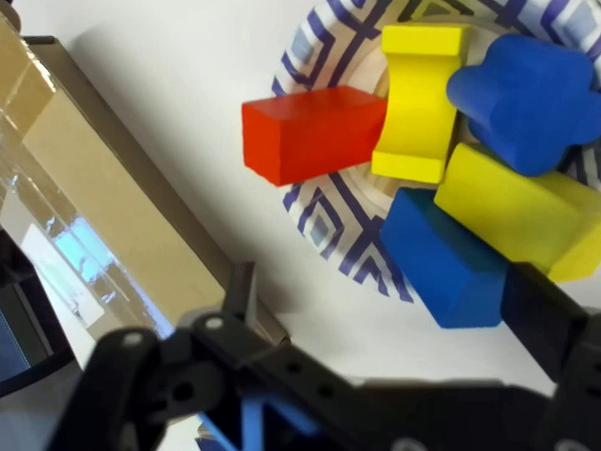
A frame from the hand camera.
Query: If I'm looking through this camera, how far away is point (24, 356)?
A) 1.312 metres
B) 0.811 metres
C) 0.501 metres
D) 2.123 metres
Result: D) 2.123 metres
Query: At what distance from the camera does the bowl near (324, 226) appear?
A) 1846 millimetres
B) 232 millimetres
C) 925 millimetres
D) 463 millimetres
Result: B) 232 millimetres
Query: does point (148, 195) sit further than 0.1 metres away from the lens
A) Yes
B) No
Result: A) Yes
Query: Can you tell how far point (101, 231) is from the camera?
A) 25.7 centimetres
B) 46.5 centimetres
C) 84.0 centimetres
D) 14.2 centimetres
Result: A) 25.7 centimetres
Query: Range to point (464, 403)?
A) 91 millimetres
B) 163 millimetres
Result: A) 91 millimetres
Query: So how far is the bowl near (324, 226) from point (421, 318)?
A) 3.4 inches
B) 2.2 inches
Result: A) 3.4 inches
